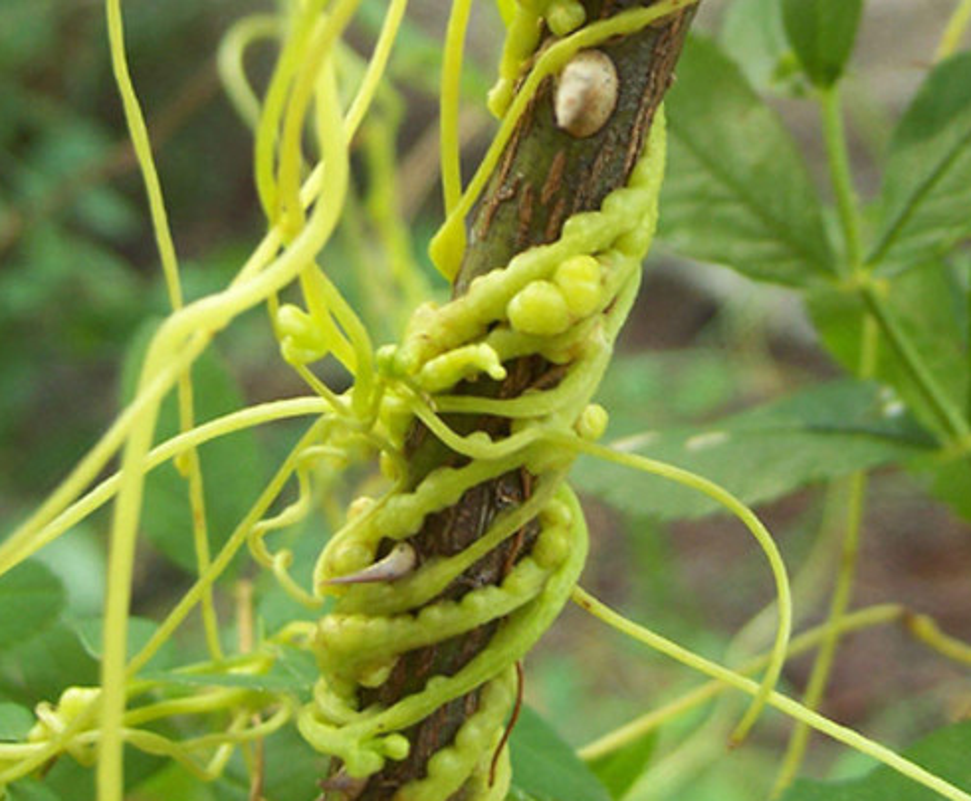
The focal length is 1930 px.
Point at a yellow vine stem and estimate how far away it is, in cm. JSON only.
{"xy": [839, 591], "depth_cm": 25.0}
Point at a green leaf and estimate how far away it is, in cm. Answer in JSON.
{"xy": [763, 449], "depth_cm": 21.8}
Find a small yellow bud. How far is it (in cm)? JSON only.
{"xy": [539, 310], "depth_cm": 14.7}
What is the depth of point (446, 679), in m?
0.16
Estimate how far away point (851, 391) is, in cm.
22.8
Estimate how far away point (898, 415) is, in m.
0.23
